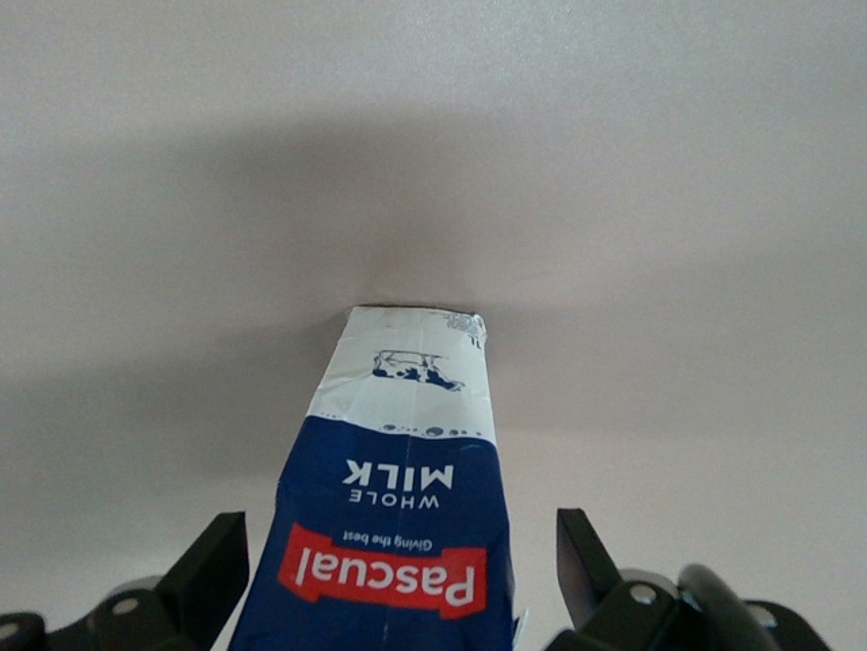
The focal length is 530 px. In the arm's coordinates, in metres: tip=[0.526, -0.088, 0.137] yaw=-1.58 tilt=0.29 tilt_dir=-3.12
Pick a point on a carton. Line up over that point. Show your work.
Carton: pixel (393, 461)
Going straight down, the gripper lands at: (411, 334)
Gap right in the picture ≈ -0.003 m
Gap up in the picture ≈ 0.015 m (measured parallel to the ground, though from here the point appears below the landing spot)
Picture right, in the arm's axes = (cos(yaw), sin(yaw)) = (cos(-1.58), sin(-1.58)) = (-0.009, -1.000)
Picture up, in the arm's axes = (-sin(yaw), cos(yaw)) = (1.000, -0.009)
Move = gap right × picture right + gap up × picture up = -0.003 × (-0.009, -1.000) + 0.015 × (1.000, -0.009) = (0.015, 0.003) m
New position = tip + move = (0.526, -0.088) + (0.015, 0.003) = (0.541, -0.085) m
Length of the move = √(0.015² + 0.003²) = 0.015 m
Lined up to begin with (within 0.02 m)? 0.015 < 0.02, so yes
